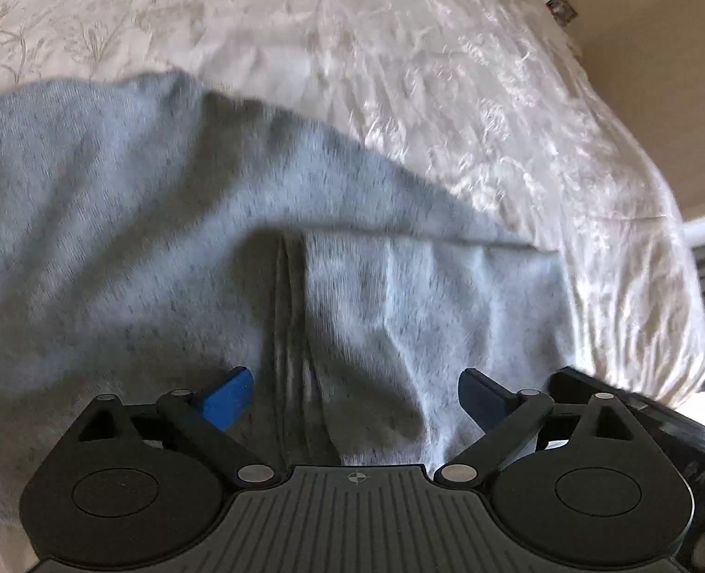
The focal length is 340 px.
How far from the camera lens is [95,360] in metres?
0.109

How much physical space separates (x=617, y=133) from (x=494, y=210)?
2.233 feet

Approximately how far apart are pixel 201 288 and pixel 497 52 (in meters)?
0.521

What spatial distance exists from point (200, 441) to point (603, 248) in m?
0.583

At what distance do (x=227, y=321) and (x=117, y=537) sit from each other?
0.115 metres

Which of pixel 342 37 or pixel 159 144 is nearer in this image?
pixel 159 144

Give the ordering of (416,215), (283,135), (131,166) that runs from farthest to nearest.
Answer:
(416,215) → (283,135) → (131,166)

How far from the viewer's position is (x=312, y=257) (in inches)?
6.36

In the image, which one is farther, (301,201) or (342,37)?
(342,37)

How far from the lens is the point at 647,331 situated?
1.489 ft

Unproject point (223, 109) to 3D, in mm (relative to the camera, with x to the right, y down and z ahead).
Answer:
(-74, -101, 166)

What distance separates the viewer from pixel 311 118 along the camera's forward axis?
0.641 feet

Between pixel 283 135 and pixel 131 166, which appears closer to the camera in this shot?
pixel 131 166

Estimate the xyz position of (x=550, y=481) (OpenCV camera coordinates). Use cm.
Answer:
(3.9, 3.8, 5.1)

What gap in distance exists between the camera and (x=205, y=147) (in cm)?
15.4

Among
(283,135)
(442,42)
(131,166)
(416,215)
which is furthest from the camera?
(442,42)

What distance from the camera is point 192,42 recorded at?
0.545 feet

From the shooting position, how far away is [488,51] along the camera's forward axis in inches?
14.84

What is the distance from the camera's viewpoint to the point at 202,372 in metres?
0.135

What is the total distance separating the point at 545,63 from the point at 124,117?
2.396 feet

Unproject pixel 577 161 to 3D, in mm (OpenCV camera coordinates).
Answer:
(370, -210, 449)

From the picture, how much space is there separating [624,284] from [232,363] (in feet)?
2.016

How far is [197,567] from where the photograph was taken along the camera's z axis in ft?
0.113
